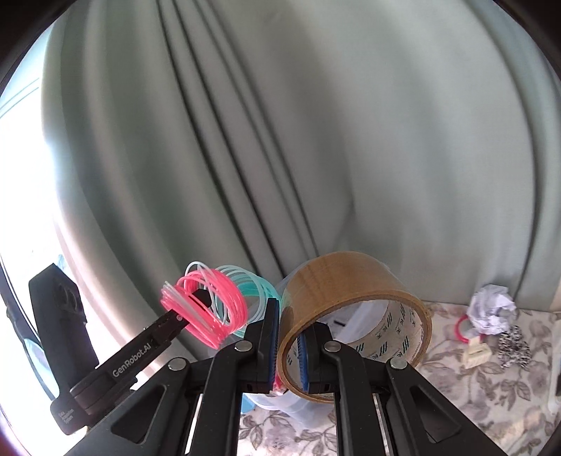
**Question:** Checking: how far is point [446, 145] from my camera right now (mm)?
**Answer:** Around 218 millimeters.

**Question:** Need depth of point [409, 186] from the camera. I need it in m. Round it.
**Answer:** Around 0.30 meters.

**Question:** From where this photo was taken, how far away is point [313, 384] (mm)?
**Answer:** Around 61 millimeters.

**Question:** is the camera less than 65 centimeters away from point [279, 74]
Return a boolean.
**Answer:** True

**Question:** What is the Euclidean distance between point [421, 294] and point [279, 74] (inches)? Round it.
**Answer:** Around 21 inches.

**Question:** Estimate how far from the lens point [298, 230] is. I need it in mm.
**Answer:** Around 496 millimeters.

